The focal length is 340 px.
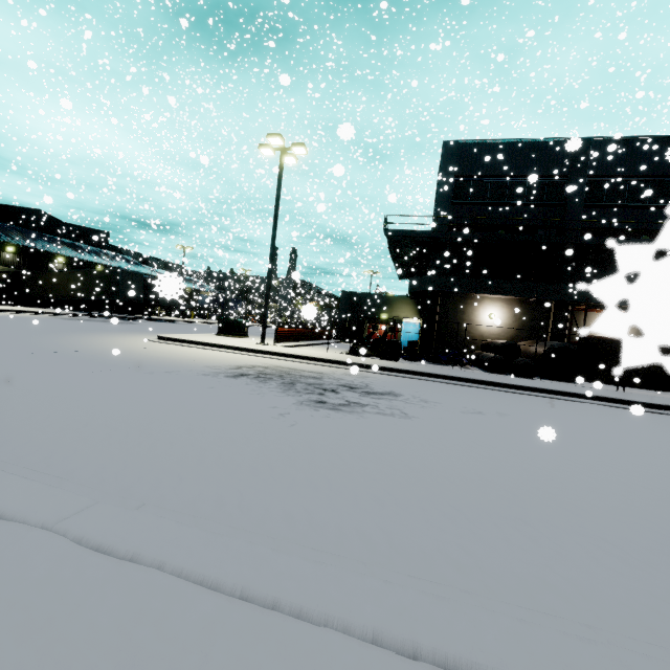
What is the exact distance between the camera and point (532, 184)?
22172 mm

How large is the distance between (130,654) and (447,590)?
1679 millimetres

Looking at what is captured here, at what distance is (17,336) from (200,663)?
49.9ft

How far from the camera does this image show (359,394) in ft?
27.3

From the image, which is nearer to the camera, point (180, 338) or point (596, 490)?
point (596, 490)

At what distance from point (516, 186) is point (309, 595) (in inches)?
1046

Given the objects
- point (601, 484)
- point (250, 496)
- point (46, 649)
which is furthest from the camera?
point (601, 484)

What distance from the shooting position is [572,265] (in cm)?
2131

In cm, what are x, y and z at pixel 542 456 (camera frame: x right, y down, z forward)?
(311, 182, 501)

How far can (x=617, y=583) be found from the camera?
2.40m

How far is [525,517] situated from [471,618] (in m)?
2.02

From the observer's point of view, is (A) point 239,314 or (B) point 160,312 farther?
(A) point 239,314

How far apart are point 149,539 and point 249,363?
9895mm

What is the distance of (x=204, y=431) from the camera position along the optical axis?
448 centimetres

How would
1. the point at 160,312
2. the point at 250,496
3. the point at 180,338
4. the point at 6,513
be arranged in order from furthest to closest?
the point at 160,312 → the point at 180,338 → the point at 250,496 → the point at 6,513

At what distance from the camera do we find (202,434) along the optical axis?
4.36 m

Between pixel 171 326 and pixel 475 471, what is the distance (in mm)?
30465

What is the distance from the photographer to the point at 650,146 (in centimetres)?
2048

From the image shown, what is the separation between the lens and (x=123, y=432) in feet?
13.6

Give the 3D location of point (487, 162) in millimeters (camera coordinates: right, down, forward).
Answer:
(10330, -11679, 22719)

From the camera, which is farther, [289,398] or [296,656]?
[289,398]

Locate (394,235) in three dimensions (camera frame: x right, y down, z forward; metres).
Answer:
(3.70, -6.26, 20.97)

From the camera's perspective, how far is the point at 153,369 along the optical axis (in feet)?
28.3
